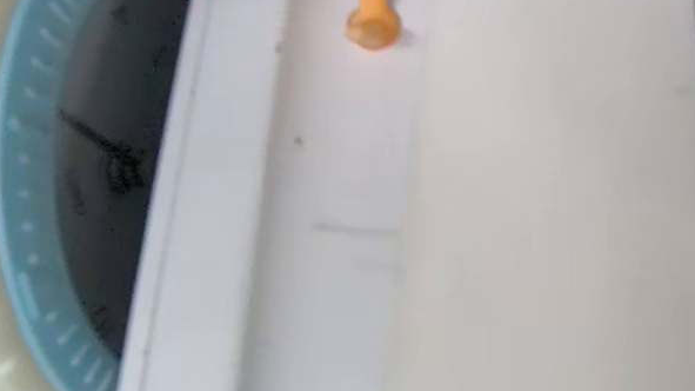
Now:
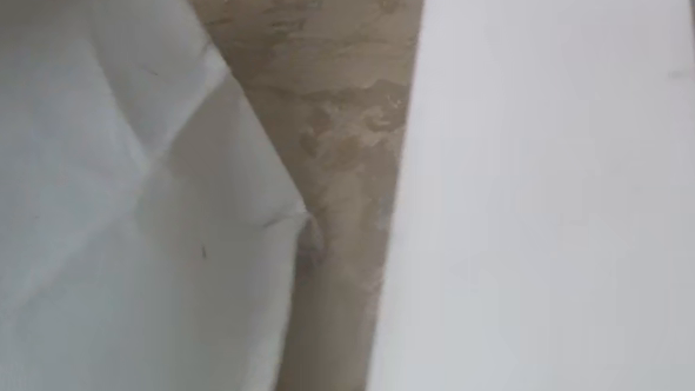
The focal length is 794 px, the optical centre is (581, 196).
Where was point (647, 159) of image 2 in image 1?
moved
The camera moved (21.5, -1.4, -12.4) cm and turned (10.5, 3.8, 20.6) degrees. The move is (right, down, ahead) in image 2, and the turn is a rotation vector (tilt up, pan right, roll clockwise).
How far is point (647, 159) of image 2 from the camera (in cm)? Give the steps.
Match in image 1: it moved, so can't triangulate
Estimated depth ≈ 10.7 cm
